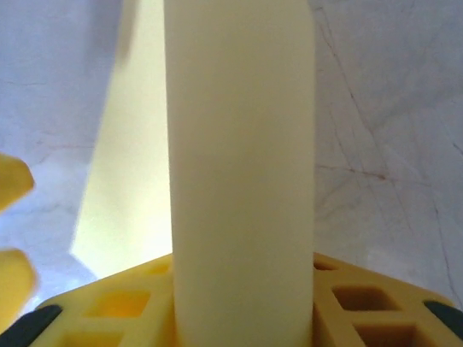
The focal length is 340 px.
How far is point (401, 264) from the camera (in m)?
0.114
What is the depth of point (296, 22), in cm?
6.0
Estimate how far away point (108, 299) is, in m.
0.071
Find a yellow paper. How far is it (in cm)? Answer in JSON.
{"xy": [239, 35], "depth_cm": 5.7}
